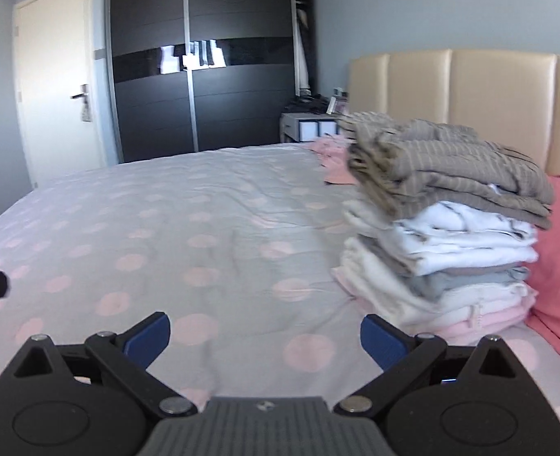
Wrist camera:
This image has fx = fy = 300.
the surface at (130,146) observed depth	7.5 ft
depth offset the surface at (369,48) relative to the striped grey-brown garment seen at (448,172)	4.0 ft
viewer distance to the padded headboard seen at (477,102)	2.6 ft
